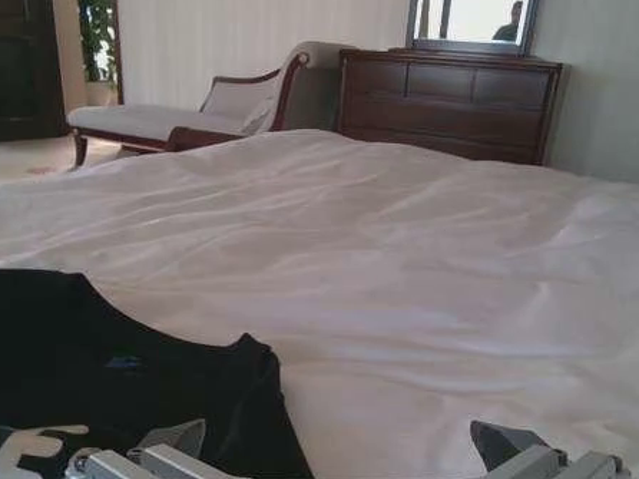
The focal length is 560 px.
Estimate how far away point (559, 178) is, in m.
1.318
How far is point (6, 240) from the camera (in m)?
0.722
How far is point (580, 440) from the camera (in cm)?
40.2
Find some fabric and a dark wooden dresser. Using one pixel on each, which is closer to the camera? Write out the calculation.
Fabric: pixel (429, 291), depth ≈ 62.3 cm
Dark wooden dresser: pixel (467, 105), depth ≈ 282.6 cm
Comparison: 62.3 < 282.6
Closer to the camera: fabric
